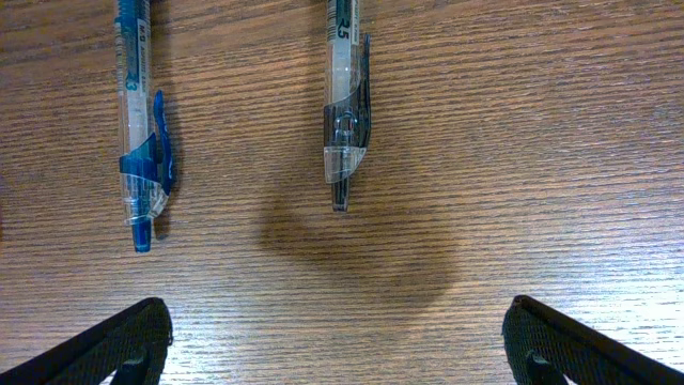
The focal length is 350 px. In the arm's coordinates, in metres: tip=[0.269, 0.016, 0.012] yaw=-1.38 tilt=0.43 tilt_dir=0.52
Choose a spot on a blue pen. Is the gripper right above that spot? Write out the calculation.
Blue pen: at (145, 172)
Going straight down, the gripper lands at: (351, 289)
Error right in the picture ≈ -0.069 m
Error up in the picture ≈ 0.039 m
Picture right, in the arm's axes = (cos(yaw), sin(yaw)) = (cos(-1.38), sin(-1.38)) = (0.190, -0.982)
Picture up, in the arm's axes = (-sin(yaw), cos(yaw)) = (0.982, 0.190)
Move = error right × picture right + error up × picture up = -0.069 × (0.190, -0.982) + 0.039 × (0.982, 0.190) = (0.025, 0.075) m
Target = tip + move = (0.269, 0.016) + (0.025, 0.075) = (0.294, 0.091) m
Length of the move = √(0.025² + 0.075²) = 0.079 m
Lined up (within 0.02 m)? 0.079 ≥ 0.02, so no
